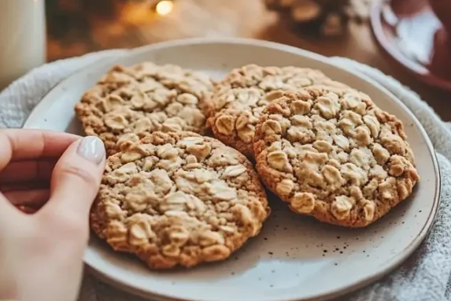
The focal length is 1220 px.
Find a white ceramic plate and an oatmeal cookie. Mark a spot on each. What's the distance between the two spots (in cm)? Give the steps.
White ceramic plate: at (286, 235), depth ≈ 60.0 cm
Oatmeal cookie: at (179, 200), depth ≈ 57.9 cm
Offset across the image ≈ 5.5 cm
Depth offset = 60.0 − 57.9 = 2.1 cm
Straight-line distance = √(offset across the image² + depth offset²) = √(5.5² + 2.1²) = 5.9 cm
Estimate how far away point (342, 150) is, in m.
0.607
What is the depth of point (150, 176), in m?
0.592
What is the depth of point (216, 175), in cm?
59.5
